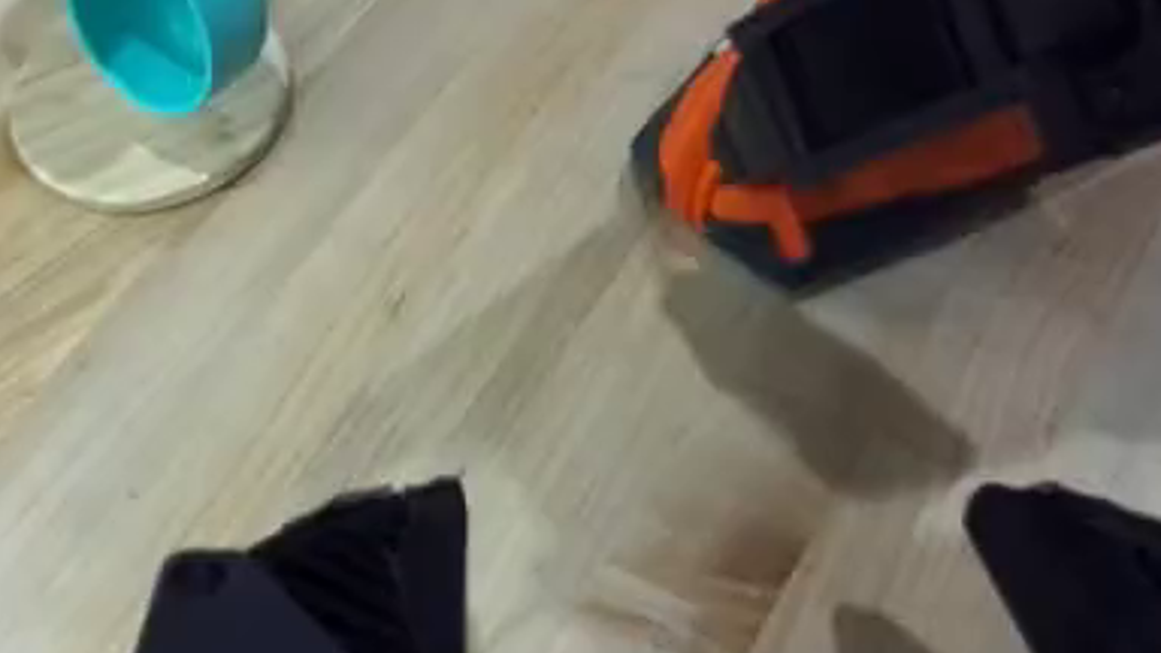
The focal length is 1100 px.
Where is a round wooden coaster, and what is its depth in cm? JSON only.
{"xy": [125, 158], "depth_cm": 38.0}
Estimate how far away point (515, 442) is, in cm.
33.2
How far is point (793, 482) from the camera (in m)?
0.319
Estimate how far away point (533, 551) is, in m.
0.317
